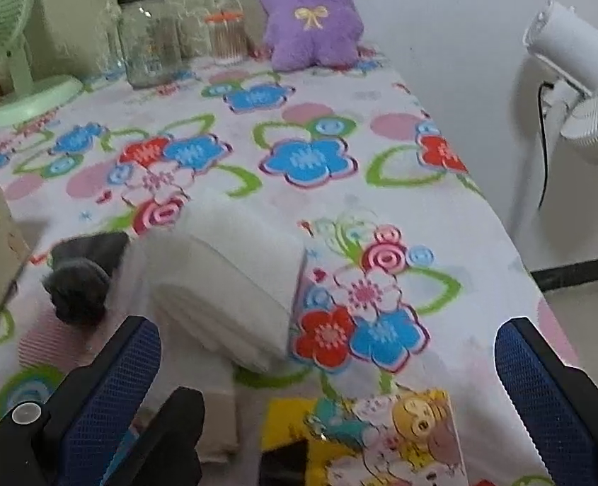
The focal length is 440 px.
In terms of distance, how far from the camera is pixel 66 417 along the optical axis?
0.244ft

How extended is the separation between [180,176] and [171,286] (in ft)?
0.662

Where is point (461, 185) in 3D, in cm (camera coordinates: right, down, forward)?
(12.3, -4.2, 31.1)

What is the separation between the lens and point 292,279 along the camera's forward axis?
0.236 m

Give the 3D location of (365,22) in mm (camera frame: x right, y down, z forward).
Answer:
(108, -367, 655)

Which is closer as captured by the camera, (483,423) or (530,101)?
(483,423)

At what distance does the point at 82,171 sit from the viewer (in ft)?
1.284

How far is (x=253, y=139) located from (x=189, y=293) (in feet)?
0.822

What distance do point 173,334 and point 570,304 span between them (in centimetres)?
121.8

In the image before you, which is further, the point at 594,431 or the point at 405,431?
the point at 405,431

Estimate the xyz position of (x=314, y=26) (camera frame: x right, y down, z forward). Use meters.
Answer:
(0.018, -0.286, 0.527)

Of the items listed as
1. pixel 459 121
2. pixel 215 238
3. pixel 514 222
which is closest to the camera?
pixel 215 238

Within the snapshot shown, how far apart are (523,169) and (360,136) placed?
0.630 m

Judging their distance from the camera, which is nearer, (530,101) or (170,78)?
(170,78)

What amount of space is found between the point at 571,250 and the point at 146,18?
1.123 metres

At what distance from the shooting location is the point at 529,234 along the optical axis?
0.974m

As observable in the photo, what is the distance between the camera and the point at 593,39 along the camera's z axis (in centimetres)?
49.3

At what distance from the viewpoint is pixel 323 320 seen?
22.8 cm

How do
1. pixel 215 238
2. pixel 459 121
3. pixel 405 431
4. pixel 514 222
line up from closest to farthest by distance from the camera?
pixel 405 431, pixel 215 238, pixel 459 121, pixel 514 222

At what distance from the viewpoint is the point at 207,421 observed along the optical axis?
175mm

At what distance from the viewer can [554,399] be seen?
3.06 inches

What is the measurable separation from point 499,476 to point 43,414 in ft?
0.539

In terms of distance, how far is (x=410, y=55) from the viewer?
693 mm
